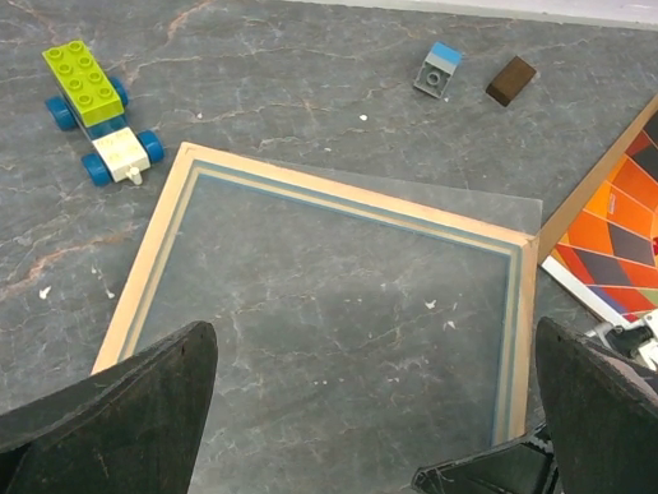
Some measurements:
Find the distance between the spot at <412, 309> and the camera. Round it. 48 cm
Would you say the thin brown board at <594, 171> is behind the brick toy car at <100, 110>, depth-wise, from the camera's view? Yes
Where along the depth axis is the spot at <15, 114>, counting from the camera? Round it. 50 cm
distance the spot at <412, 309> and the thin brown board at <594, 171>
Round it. 27 cm
